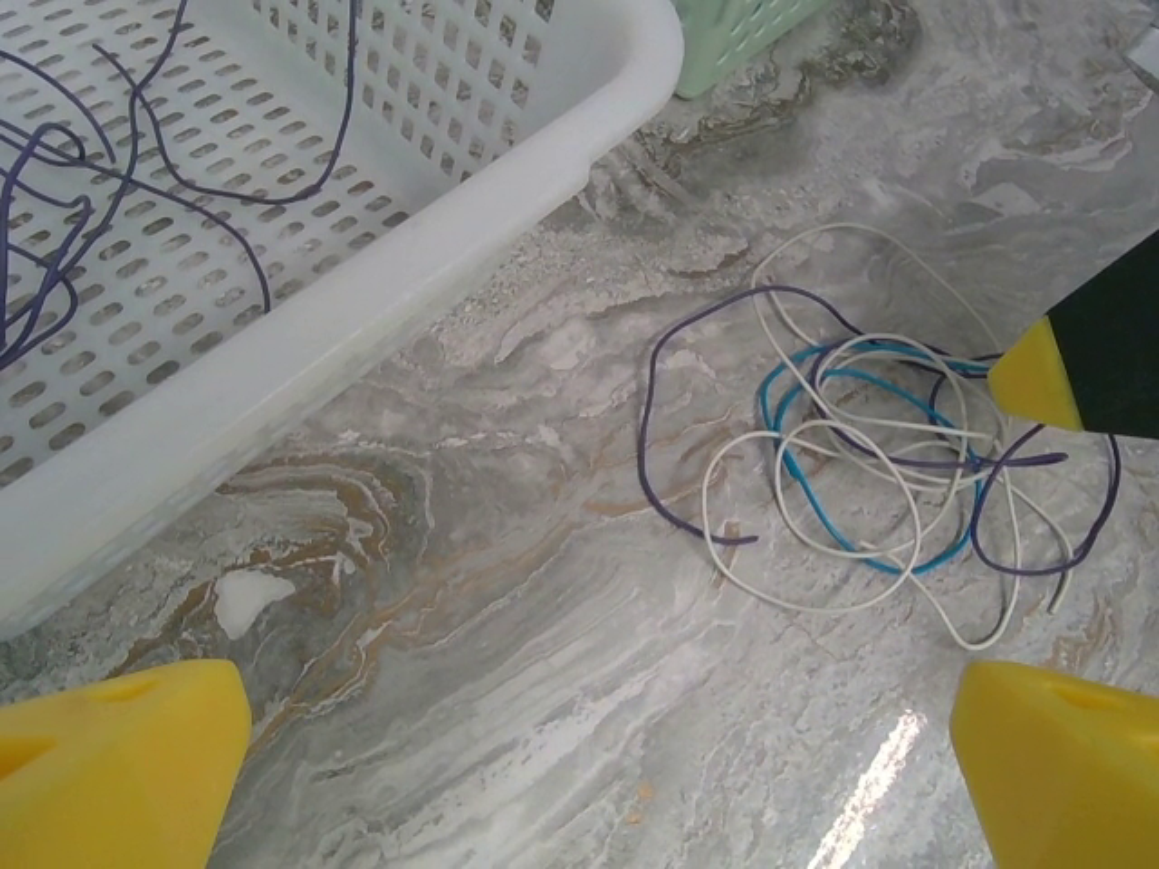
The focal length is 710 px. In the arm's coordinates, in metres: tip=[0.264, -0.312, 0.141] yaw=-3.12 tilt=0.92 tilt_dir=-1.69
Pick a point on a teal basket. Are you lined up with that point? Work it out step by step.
Teal basket: at (727, 31)
Going straight down, the gripper lands at: (522, 750)
Error right in the image ≈ 0.068 m
Error up in the image ≈ 0.267 m
Image right, in the arm's axes = (cos(yaw), sin(yaw)) = (cos(-3.12), sin(-3.12)) = (-1.000, -0.022)
Image up, in the arm's axes = (-sin(yaw), cos(yaw)) = (0.022, -1.000)
Move = error right × image right + error up × image up = 0.068 × (-1.000, -0.022) + 0.267 × (0.022, -1.000) = (-0.062, -0.268) m
Goal = tip + move = (0.264, -0.312) + (-0.062, -0.268) = (0.202, -0.580) m
Distance to move = √((-0.062)² + (-0.268)²) = 0.275 m
Lined up (within 0.02 m)? 0.275 ≥ 0.02, so no
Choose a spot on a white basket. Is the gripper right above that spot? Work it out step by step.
White basket: at (536, 85)
Going straight down, the gripper lands at: (522, 750)
Error right in the image ≈ -0.010 m
Error up in the image ≈ 0.178 m
Image right, in the arm's axes = (cos(yaw), sin(yaw)) = (cos(-3.12), sin(-3.12)) = (-1.000, -0.022)
Image up, in the arm's axes = (-sin(yaw), cos(yaw)) = (0.022, -1.000)
Move = error right × image right + error up × image up = -0.010 × (-1.000, -0.022) + 0.178 × (0.022, -1.000) = (0.014, -0.178) m
Goal = tip + move = (0.264, -0.312) + (0.014, -0.178) = (0.278, -0.490) m
Distance to move = √(0.014² + (-0.178)²) = 0.179 m
Lined up (within 0.02 m)? 0.179 ≥ 0.02, so no
